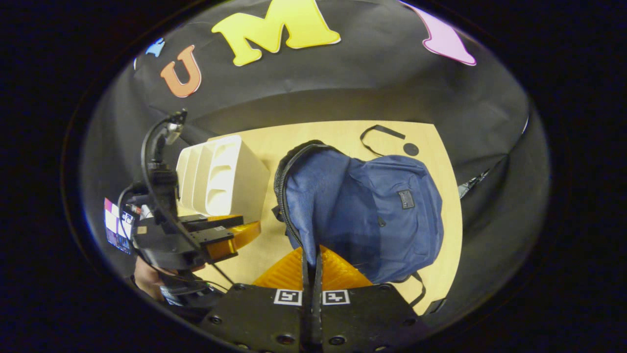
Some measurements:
In camera coordinates, the spot at x=395, y=102 has a depth of 41.7cm.
The Euclidean distance from the spot at x=418, y=187 to the spot at x=289, y=194 measures 34.3cm.
In terms of distance to the camera, between the spot at x=238, y=188 and the spot at x=372, y=138 the larger belongs to the spot at x=372, y=138.
The z-distance from the camera to the spot at x=418, y=187 is 33.6cm.
